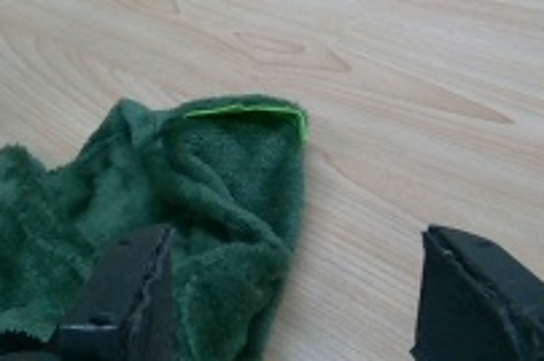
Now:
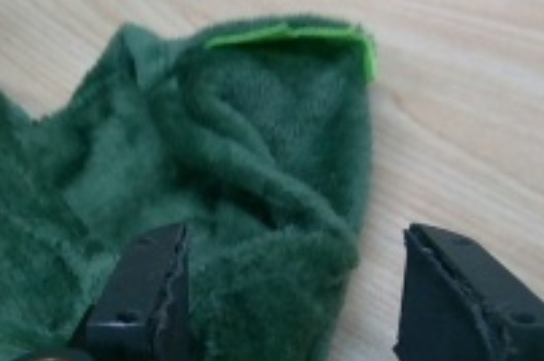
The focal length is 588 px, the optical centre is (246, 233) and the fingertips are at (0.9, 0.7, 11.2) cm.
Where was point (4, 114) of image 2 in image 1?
[27, 164]
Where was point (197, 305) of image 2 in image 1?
[178, 292]
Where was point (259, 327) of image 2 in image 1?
[218, 301]
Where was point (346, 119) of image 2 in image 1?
[285, 170]
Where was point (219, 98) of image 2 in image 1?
[193, 154]
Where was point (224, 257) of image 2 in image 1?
[195, 260]
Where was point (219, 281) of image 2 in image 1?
[192, 276]
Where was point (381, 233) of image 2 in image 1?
[311, 252]
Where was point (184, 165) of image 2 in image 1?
[166, 203]
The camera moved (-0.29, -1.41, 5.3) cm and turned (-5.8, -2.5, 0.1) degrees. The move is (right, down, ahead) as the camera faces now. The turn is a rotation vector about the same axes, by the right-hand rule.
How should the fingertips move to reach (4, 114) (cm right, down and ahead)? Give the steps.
Match in image 1: (27, 164)
Lens distortion: small
Without the rotation = (27, 164) rotated by (5.8, 2.5, -0.1) degrees = (52, 105)
Parallax in x = 52 - 4 = 48 px
Pixels from centre = 52 - 246 = -194 px
Depth = (focal length · move right - pixels from centre · move ahead) / parallax = (588 · (-0.29) - (-194) · 5.3) / 48 = (-170.52 - (-1028.2)) / 48 = 857.68 / 48 = 17.9 cm
Right of the camera = (x - centre x) · depth / focal length = (4 - 246) · 17.9 / 588 = -7.4 cm
Down from the camera = (y - centre y) · depth / focal length = (114 - 233) · 17.9 / 588 = -3.6 cm
Offset = (right, down, depth) - fingertips = (-7.4, -3.6, 17.9) - (0.9, 0.7, 11.2) = (-8.3, -4.3, 6.7) cm
Would closing now pinch that exact spot? no
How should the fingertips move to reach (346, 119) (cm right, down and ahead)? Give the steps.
Match in image 1: (285, 170)
Lens distortion: small
Without the rotation = (285, 170) rotated by (5.8, 2.5, -0.1) degrees = (312, 108)
Parallax in x = 312 - 346 = -34 px
Pixels from centre = 312 - 246 = 66 px
Depth = (focal length · move right - pixels from centre · move ahead) / parallax = (588 · (-0.29) - 66 · 5.3) / (-34) = (-170.52 - 349.8) / (-34) = -520.32 / (-34) = 15.3 cm
Right of the camera = (x - centre x) · depth / focal length = (346 - 246) · 15.3 / 588 = 2.6 cm
Down from the camera = (y - centre y) · depth / focal length = (119 - 233) · 15.3 / 588 = -3.0 cm
Offset = (right, down, depth) - fingertips = (2.6, -3.0, 15.3) - (0.9, 0.7, 11.2) = (1.7, -3.7, 4.1) cm
Would closing now pinch that exact spot? no
